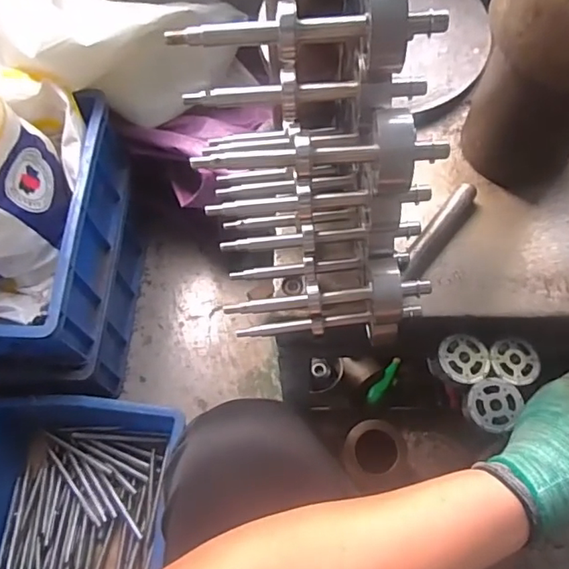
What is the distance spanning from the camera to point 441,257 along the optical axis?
517mm

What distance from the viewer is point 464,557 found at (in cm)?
33.3

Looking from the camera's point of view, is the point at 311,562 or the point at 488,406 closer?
the point at 311,562

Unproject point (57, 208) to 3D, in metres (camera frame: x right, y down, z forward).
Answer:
(-0.340, -0.113, 0.804)

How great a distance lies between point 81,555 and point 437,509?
25.71 inches

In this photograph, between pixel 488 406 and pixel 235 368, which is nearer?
pixel 488 406

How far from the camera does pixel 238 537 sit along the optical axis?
342 millimetres

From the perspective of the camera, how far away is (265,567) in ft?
1.05

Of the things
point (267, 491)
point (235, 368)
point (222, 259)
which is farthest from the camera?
point (222, 259)

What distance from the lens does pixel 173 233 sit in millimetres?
1035

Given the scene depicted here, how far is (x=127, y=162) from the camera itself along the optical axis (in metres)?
0.93

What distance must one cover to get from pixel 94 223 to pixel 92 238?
2.3cm

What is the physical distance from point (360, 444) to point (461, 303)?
1.091 ft

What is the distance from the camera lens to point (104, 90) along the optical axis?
2.714ft

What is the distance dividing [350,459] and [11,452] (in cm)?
52.9

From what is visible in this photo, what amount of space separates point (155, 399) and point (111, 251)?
10.57 inches

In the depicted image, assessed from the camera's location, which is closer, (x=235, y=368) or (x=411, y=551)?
(x=411, y=551)

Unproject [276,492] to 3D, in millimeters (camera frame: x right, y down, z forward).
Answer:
(-6, 165, 412)

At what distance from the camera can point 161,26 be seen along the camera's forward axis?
79.0 cm

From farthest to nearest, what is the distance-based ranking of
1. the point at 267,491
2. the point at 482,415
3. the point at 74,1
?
1. the point at 74,1
2. the point at 482,415
3. the point at 267,491

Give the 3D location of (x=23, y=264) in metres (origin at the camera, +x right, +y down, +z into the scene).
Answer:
(-0.380, -0.029, 0.780)

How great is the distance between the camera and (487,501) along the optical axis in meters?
0.34

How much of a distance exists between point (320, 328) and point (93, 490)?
575 mm
